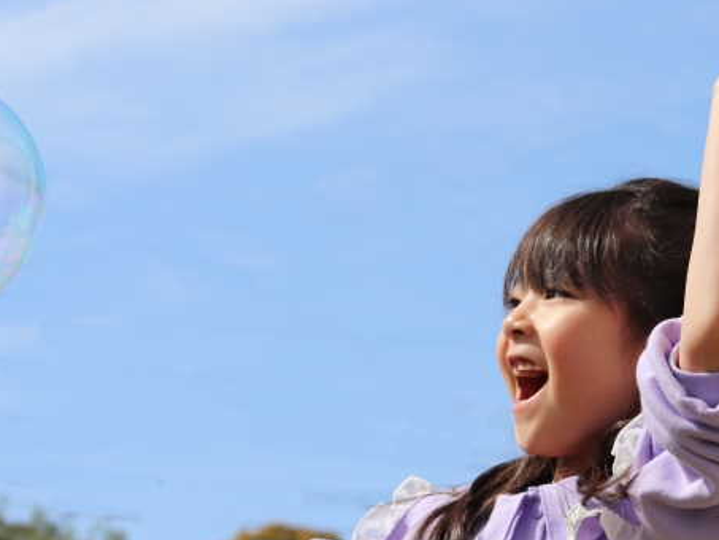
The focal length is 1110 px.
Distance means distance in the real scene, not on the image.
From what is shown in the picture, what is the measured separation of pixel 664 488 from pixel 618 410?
0.71ft

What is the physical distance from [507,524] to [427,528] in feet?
0.46

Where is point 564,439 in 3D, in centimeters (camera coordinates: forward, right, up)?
(134, 25, -20)

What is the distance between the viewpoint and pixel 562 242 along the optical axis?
1.43 m

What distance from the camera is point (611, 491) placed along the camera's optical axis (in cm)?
119

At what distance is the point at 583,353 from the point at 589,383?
4 centimetres

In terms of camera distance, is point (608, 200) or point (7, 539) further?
point (7, 539)

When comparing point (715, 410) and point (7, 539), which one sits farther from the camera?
point (7, 539)

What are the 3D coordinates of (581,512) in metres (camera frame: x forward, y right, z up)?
(1.22, 0.24, -0.27)

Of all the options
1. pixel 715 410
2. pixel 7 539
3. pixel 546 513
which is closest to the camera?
pixel 715 410

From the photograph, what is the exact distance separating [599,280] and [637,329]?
0.25 ft

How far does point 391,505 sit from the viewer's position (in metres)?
1.54

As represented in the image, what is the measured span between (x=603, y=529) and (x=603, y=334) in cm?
24

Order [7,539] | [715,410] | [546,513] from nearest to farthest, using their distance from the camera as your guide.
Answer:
1. [715,410]
2. [546,513]
3. [7,539]

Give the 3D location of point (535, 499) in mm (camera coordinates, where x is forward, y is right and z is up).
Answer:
(1350, 214, -279)

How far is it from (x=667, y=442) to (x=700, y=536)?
0.11 metres

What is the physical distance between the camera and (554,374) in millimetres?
1325

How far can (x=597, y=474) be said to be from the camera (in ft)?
4.15

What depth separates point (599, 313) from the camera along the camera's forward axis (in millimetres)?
1349

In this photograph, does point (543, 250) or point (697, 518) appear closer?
point (697, 518)

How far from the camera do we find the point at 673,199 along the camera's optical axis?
4.87ft

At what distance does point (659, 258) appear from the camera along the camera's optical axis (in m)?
1.39

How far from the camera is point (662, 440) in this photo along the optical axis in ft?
3.63
